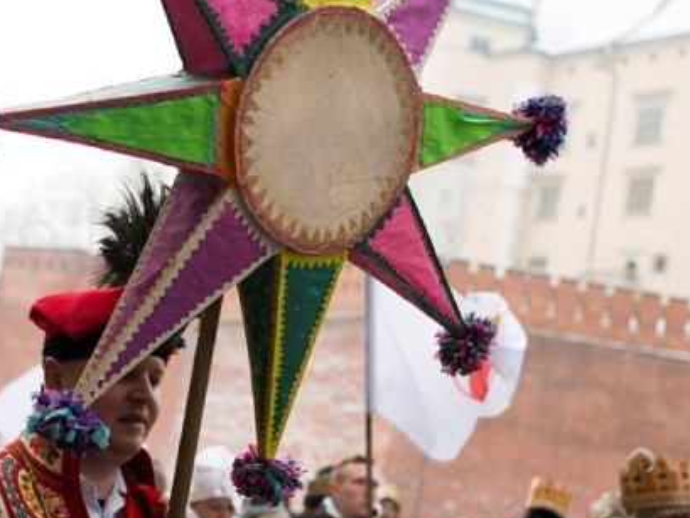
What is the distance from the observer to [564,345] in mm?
36938

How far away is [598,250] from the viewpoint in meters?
59.0

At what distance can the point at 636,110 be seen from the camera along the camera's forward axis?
59517 mm

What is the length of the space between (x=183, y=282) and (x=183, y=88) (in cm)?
33

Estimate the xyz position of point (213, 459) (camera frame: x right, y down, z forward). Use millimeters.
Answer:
(-587, 896, 6498)

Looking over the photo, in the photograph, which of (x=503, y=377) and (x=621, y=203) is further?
(x=621, y=203)

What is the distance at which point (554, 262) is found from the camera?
198 ft

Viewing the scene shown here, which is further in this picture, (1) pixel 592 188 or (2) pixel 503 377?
(1) pixel 592 188

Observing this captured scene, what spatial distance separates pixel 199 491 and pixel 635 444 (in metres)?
31.9

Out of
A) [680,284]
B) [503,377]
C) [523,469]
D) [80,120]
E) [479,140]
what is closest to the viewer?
[80,120]

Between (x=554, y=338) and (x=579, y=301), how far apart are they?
120 centimetres

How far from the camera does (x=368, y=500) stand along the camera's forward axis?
5.66m

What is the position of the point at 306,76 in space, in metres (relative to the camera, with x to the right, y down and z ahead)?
(-0.07, -0.33, 2.63)

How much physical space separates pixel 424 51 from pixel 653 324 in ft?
114

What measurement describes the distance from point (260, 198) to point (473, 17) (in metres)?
62.9

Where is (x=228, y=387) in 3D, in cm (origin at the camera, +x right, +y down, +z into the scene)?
(-304, 334, 3803)

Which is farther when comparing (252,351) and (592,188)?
(592,188)

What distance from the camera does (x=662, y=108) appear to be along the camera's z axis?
58.7 meters

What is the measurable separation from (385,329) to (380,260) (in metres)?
4.56

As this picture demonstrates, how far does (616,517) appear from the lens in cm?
480

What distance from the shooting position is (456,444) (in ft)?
24.3

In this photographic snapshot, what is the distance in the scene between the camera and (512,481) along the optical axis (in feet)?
118

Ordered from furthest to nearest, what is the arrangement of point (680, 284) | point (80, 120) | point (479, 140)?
1. point (680, 284)
2. point (479, 140)
3. point (80, 120)
